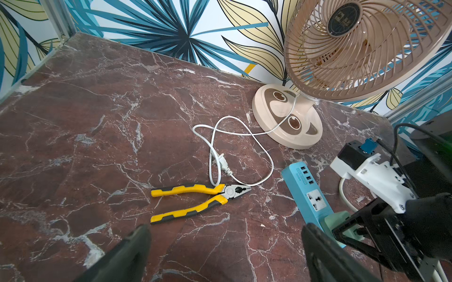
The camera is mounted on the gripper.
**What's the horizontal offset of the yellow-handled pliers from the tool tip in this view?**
0.5 cm to the right

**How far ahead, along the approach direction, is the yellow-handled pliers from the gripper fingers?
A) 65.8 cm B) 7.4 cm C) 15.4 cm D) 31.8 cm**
C) 15.4 cm

